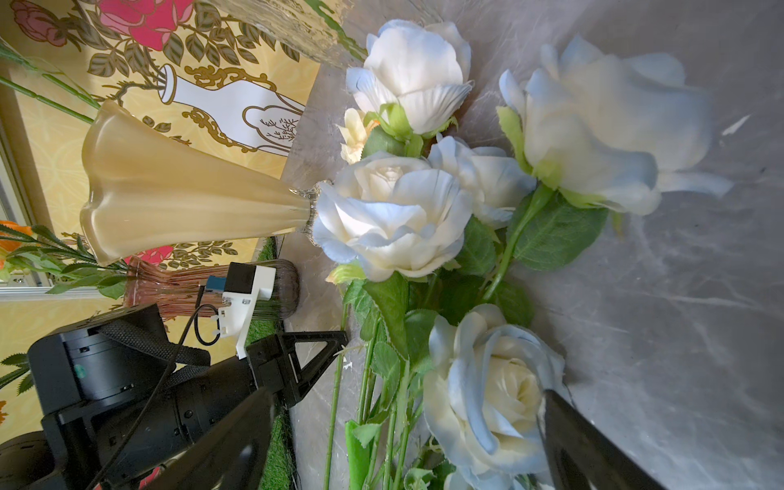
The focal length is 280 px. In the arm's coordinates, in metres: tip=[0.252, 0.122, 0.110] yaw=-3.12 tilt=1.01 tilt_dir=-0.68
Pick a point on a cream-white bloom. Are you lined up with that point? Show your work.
Cream-white bloom: pixel (616, 119)
Where the gripper would land if lowered vertically: (476, 377)
Gap right in the picture ≈ 0.052 m
Gap up in the picture ≈ 0.095 m
Picture right, in the arm's axes = (cos(yaw), sin(yaw)) = (cos(-3.12), sin(-3.12)) = (-1.000, -0.022)
Picture up, in the arm's axes = (-sin(yaw), cos(yaw)) = (0.022, -1.000)
Move = gap right × picture right + gap up × picture up = 0.052 × (-1.000, -0.022) + 0.095 × (0.022, -1.000) = (-0.050, -0.096) m
Goal = tip + move = (0.252, 0.122) + (-0.050, -0.096) = (0.202, 0.026) m
Distance to move = √((-0.050)² + (-0.096)²) = 0.108 m
Lined up (within 0.02 m)? 0.108 ≥ 0.02, so no
